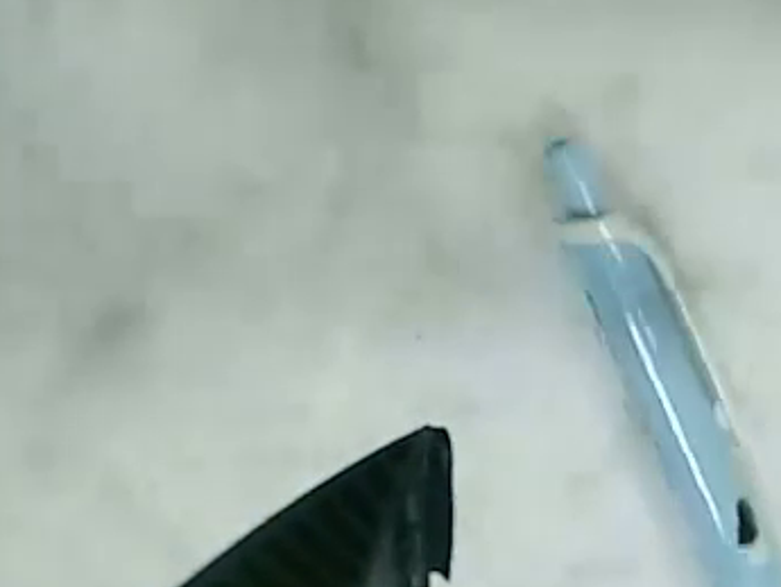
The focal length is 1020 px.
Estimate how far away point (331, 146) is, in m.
0.157
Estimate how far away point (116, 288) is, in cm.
16.4
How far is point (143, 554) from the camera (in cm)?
18.3
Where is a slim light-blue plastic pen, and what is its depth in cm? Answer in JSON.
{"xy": [675, 361], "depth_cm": 17.1}
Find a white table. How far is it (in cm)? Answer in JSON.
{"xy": [112, 123], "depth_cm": 15.5}
